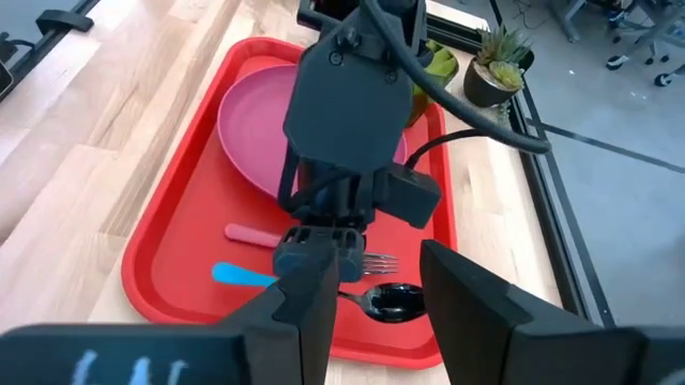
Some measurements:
* **camera-to-pixel (462,163) distance (centimetres):** 54.9
* **pixel (636,317) depth (from camera) (centimetres):** 154.0
* **pixel (26,179) depth estimate (centimetres):** 35.2
* **pixel (181,261) depth from viewpoint (centimetres):** 34.7
* **distance from camera to pixel (201,286) (centimetres):** 34.1
* **pixel (232,252) depth from viewpoint (centimetres):** 36.7
* **pixel (482,145) depth (from camera) (centimetres):** 58.7
